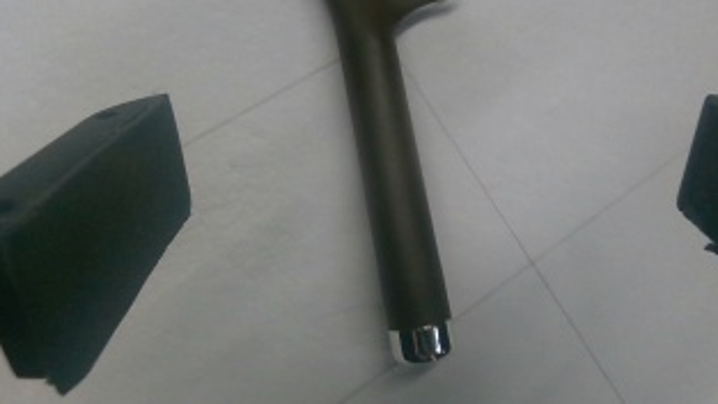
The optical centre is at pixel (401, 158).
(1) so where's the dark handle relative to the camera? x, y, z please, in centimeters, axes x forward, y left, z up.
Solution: [14.9, -0.2, -3.2]
